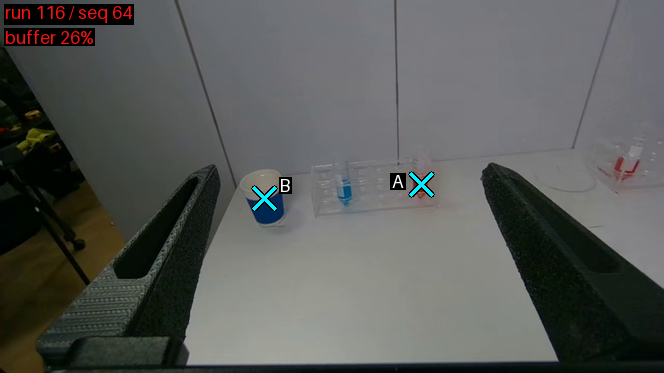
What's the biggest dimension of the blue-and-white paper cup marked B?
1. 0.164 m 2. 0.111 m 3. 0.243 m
2. 0.111 m
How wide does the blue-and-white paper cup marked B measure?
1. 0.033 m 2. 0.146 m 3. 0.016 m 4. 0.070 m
4. 0.070 m
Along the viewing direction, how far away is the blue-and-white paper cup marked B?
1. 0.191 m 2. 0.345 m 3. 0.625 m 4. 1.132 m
3. 0.625 m
